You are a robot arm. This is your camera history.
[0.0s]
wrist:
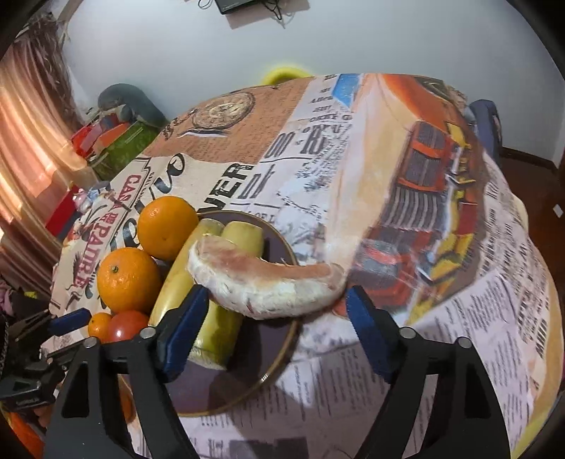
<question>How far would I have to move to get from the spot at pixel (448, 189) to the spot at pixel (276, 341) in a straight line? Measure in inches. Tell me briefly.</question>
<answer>approx 8.2in</answer>
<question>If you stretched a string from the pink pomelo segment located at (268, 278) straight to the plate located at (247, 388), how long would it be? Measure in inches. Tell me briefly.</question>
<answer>They're about 2.8in apart.</answer>
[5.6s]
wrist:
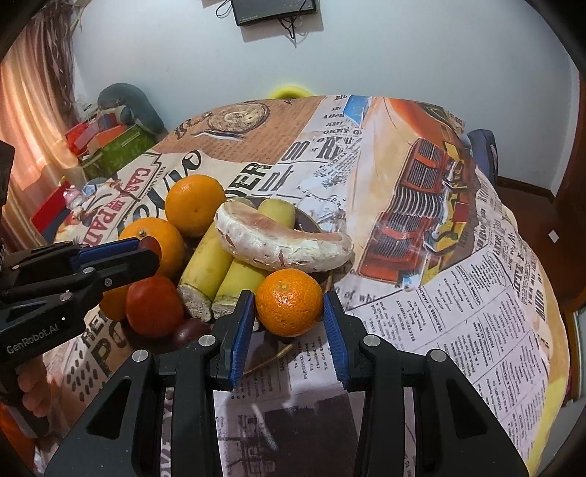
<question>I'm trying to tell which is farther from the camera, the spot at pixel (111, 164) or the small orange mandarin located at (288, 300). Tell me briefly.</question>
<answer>It's the spot at pixel (111, 164).</answer>
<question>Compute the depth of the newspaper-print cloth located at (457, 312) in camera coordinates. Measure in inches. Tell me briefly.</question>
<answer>It's roughly 5.0in from the lens.</answer>
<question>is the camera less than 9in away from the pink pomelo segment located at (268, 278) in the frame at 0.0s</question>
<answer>Yes</answer>
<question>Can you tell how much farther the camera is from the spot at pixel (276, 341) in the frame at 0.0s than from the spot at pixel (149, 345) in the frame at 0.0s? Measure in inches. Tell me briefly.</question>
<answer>by 2.4in</answer>
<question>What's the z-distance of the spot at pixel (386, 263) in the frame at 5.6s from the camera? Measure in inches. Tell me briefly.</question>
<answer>Roughly 6.7in.</answer>
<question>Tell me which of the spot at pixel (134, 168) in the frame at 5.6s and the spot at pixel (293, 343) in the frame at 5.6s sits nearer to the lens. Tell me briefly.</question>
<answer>Going with the spot at pixel (293, 343) in the frame at 5.6s.</answer>
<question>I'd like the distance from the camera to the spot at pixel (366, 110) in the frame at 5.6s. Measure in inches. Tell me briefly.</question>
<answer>Close to 13.6in.</answer>
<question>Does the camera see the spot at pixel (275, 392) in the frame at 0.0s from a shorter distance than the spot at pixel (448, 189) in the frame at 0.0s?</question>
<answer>Yes</answer>
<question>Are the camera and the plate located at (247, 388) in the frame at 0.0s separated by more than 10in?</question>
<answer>No</answer>
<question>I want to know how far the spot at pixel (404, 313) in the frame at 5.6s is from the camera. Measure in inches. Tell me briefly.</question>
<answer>I'd say 5.5in.</answer>
